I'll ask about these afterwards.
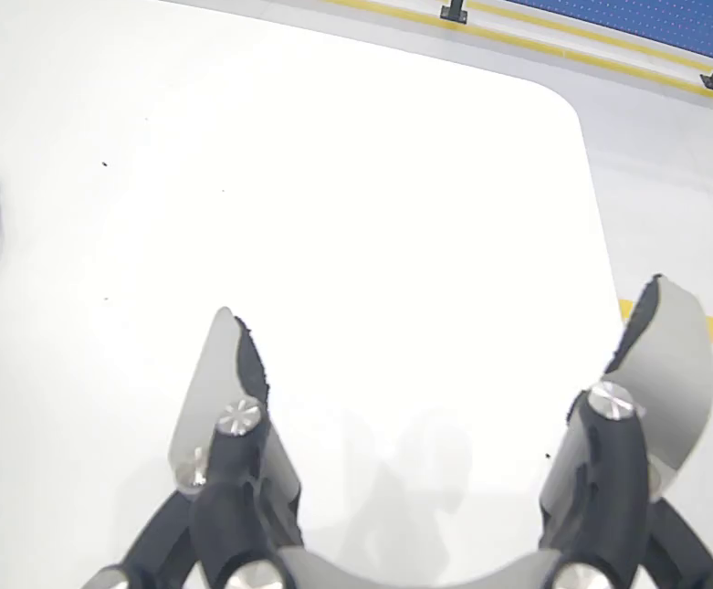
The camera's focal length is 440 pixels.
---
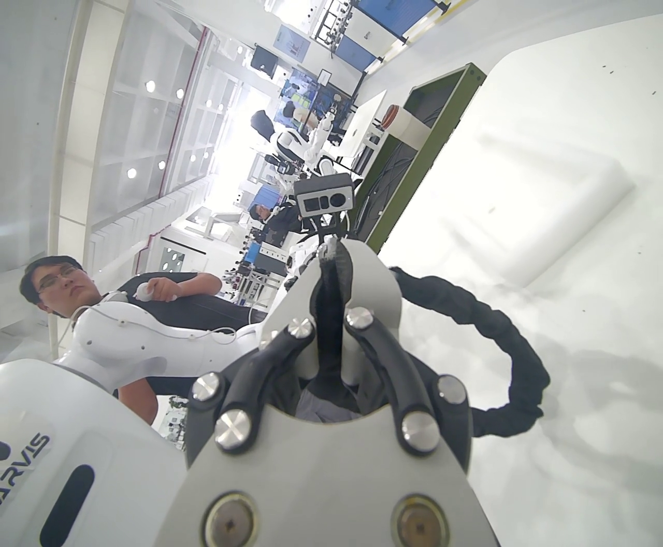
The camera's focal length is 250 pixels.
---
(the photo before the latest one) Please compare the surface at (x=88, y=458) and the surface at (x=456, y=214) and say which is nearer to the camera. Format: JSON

{"result": "surface at (x=88, y=458)"}

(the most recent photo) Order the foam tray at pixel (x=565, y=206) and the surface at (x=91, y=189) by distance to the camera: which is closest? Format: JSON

{"result": "foam tray at pixel (x=565, y=206)"}

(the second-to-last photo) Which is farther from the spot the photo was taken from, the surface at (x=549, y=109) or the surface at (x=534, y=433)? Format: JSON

{"result": "surface at (x=549, y=109)"}

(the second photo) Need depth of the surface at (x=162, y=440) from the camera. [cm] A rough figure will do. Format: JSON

{"result_cm": 29}

